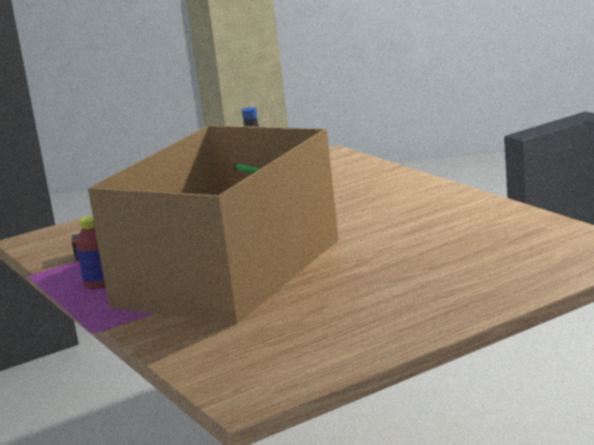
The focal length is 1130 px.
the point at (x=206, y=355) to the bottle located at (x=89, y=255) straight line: 0.40 m.
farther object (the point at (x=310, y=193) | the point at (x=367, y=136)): The point at (x=367, y=136).
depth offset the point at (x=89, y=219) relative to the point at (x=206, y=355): 0.29 m.
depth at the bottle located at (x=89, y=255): 2.03 m.
